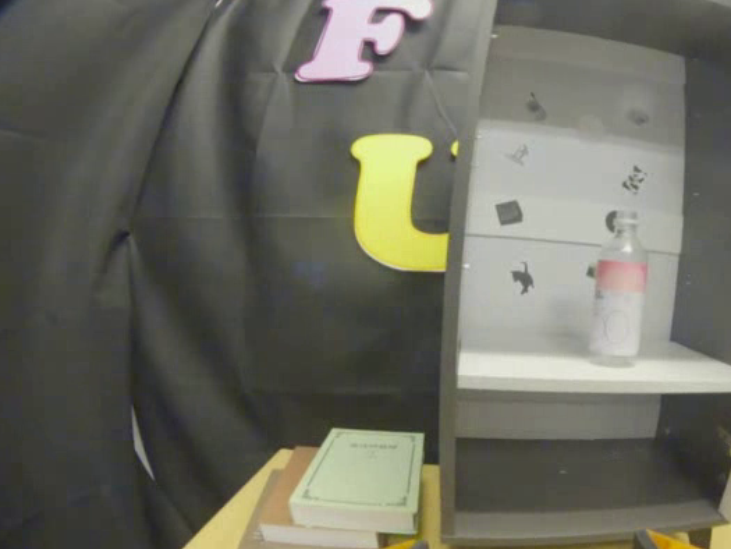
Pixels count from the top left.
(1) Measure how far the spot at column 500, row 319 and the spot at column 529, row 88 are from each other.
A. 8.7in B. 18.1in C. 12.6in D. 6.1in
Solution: B.
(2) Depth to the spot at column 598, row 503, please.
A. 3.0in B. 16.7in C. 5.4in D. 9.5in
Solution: B.
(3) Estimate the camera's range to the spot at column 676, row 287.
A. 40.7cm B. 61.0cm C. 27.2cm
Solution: B.
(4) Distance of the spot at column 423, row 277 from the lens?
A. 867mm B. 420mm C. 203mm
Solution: A.
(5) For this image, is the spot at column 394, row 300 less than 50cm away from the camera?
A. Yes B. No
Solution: B.
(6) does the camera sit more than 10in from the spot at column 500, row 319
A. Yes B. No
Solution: A.
